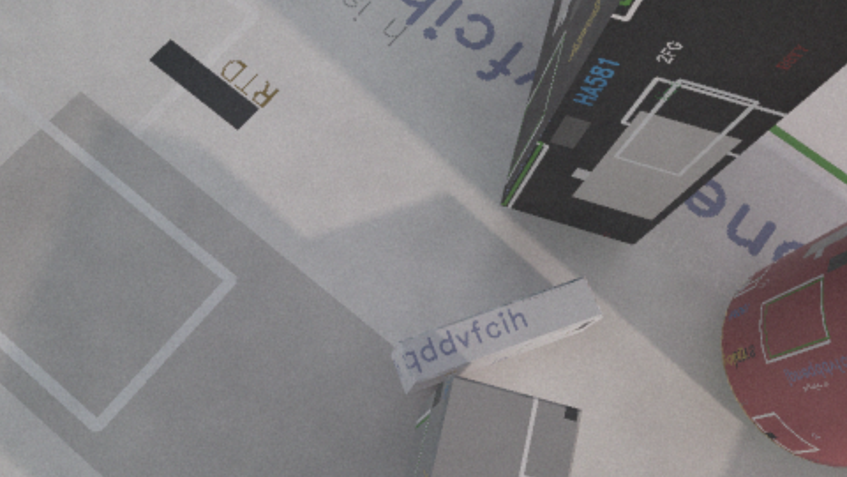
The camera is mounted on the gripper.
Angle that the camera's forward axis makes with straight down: 20°
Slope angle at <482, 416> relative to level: 0°
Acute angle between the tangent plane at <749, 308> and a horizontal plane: 90°
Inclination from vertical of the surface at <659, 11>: 0°
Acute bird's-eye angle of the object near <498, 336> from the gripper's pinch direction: 19°
